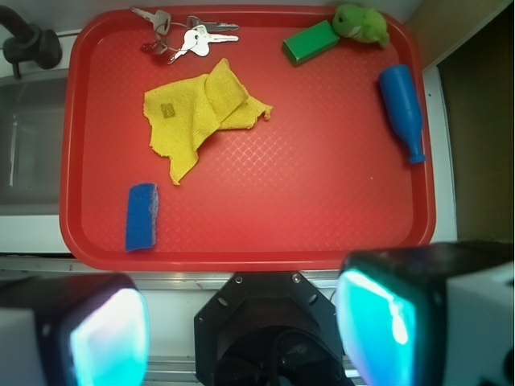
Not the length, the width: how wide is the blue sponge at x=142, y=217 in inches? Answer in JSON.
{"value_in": 1.3}
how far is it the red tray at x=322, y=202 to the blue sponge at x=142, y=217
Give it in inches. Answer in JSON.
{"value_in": 8.1}
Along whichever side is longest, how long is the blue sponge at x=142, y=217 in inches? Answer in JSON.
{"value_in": 2.9}
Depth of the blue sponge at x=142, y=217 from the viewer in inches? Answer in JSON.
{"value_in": 11.6}
